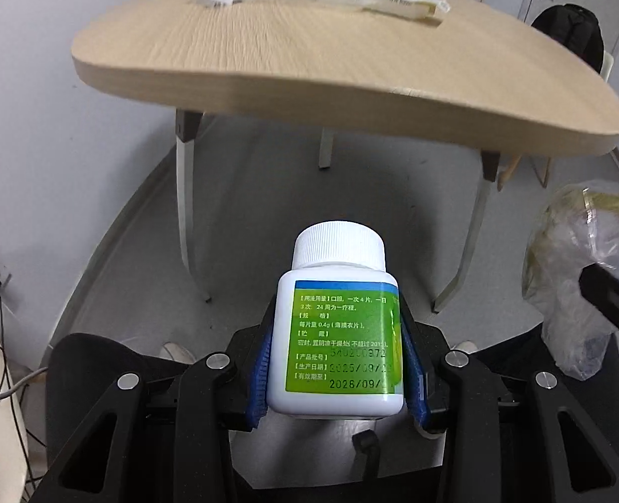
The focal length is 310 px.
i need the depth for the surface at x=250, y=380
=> 8 cm.
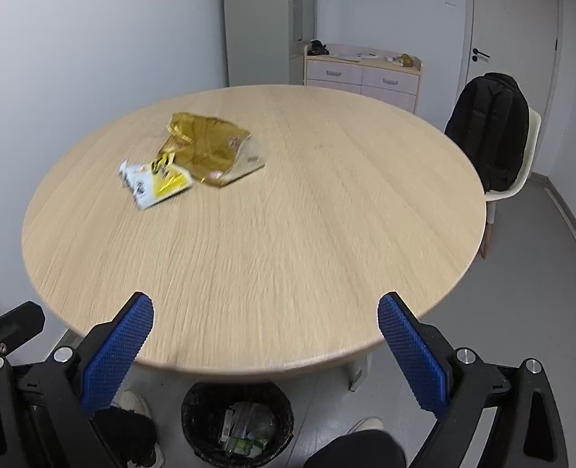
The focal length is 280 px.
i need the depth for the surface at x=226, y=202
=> 31 cm.
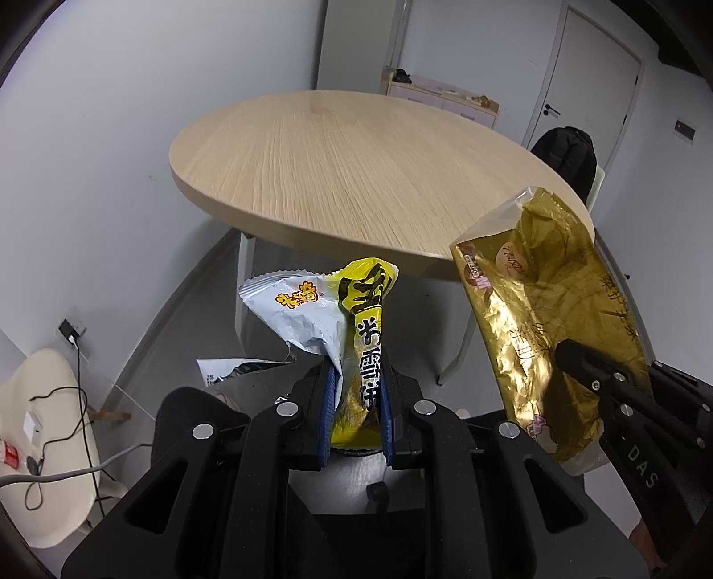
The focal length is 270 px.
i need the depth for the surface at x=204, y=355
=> 84 cm.
